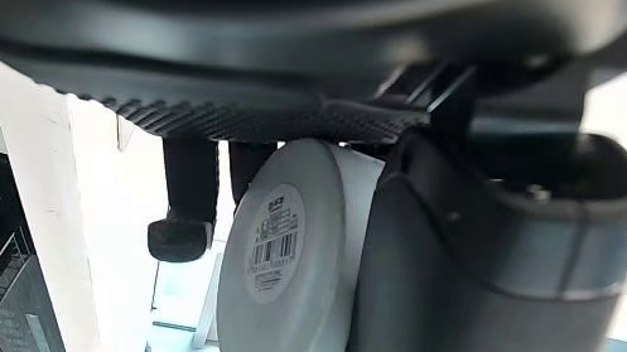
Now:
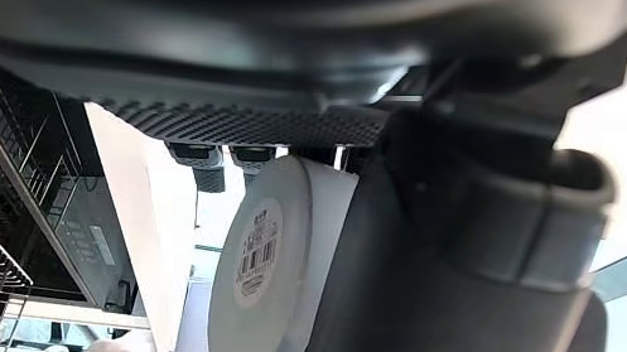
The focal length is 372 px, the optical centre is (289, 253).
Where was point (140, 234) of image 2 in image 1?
[78, 327]
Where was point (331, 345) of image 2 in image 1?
on the gripper
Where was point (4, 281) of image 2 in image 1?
out of view
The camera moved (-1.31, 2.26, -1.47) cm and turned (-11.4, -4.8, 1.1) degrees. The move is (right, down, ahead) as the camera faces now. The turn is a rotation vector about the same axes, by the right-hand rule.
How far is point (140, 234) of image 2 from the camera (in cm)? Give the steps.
Same point in image 1: (78, 327)
Lens distortion: small
With the camera's turn undone = (78, 327) rotated by (11.4, 4.8, -1.1) degrees = (122, 254)
Shift in y = 254 - 234 = 20 px
Pixels from centre = 254 - 253 = 1 px
Depth = (focal length · move down - pixels from centre · move ahead) / shift = (372 · 2.26 - 1 · (-1.47)) / 20 = (840.72 - (-1.47)) / 20 = 842.19 / 20 = 42.1 cm
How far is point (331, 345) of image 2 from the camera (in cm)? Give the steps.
Same point in image 1: it moves with the camera, so can't triangulate
Depth by eye ≈ 6.2 cm
